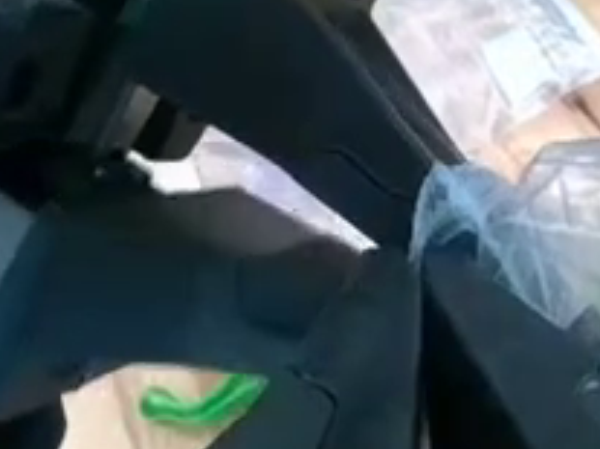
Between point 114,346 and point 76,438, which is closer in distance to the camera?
point 114,346

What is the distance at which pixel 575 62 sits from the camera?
36.1 cm

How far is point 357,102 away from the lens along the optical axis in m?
0.116

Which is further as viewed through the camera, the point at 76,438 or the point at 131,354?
the point at 76,438

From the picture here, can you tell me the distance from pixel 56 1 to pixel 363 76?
0.131 ft

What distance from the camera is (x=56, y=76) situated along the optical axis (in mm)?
123

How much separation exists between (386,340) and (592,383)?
1.7 cm

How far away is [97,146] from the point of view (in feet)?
0.441

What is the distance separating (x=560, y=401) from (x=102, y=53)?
0.082m

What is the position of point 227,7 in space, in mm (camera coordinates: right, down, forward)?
(-8, -26, 109)

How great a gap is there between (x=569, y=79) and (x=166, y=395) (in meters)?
0.190

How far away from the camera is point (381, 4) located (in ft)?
1.430

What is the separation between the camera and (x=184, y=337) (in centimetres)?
12.6

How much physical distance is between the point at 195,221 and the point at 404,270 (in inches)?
1.65

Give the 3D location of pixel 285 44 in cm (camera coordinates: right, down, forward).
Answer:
(-0.2, -2.2, 11.2)

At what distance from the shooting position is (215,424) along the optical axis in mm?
320

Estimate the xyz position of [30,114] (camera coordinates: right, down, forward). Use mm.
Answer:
(-35, -14, 122)

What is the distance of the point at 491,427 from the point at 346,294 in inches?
0.85

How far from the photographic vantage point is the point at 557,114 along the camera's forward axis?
0.352 meters

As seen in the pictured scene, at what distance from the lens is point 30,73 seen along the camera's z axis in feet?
0.391
